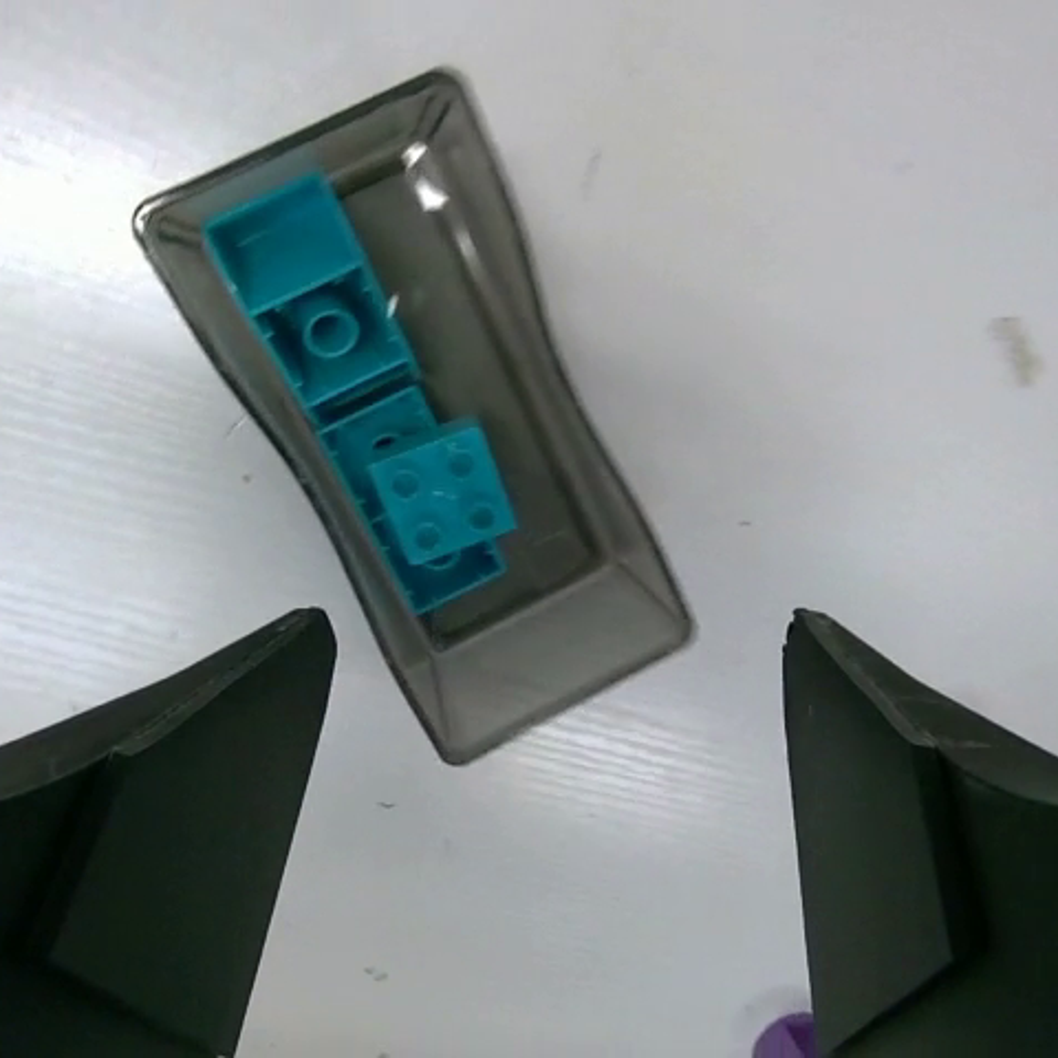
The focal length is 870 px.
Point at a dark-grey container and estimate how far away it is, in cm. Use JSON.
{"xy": [545, 640], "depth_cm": 27.6}
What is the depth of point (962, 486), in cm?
33.3
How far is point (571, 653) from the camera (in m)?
0.26
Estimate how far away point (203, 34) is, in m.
0.23
